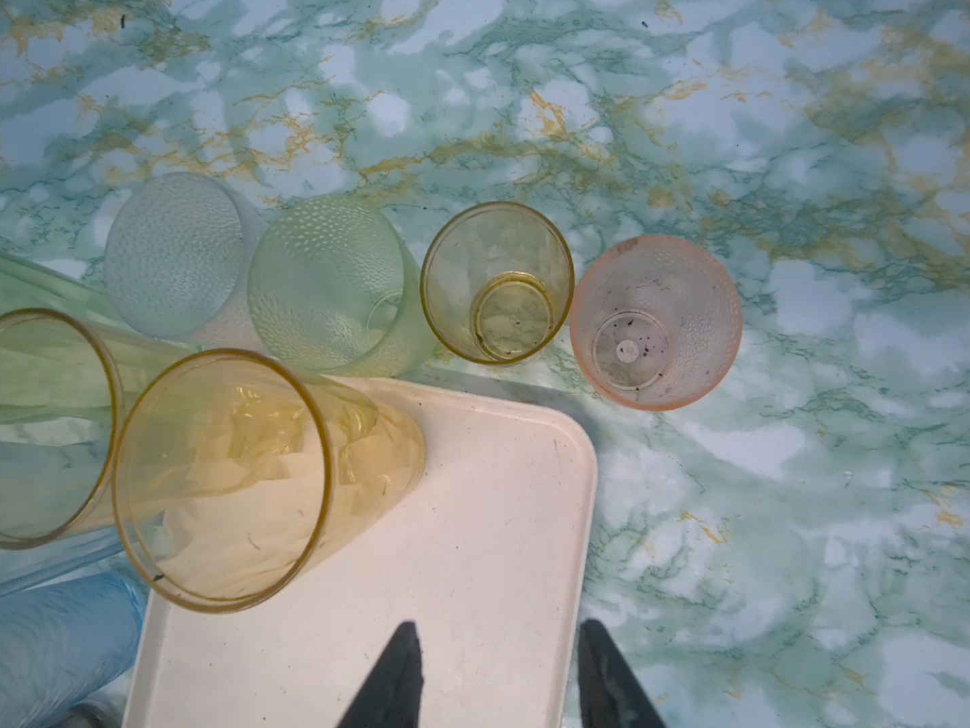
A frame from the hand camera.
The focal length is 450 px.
1. What's the spacing between the jaw tips and the tray at pixel <444, 520>, in centimeters? Just the number.
19.4
